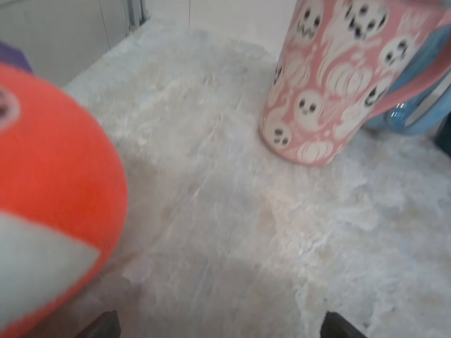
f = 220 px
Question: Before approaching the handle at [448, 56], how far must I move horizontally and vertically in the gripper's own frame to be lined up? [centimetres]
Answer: right by 18.0 centimetres; up by 10.5 centimetres

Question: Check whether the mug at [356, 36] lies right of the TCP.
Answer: yes

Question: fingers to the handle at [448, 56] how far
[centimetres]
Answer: 24.7 centimetres

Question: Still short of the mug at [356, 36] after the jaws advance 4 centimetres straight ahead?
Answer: yes

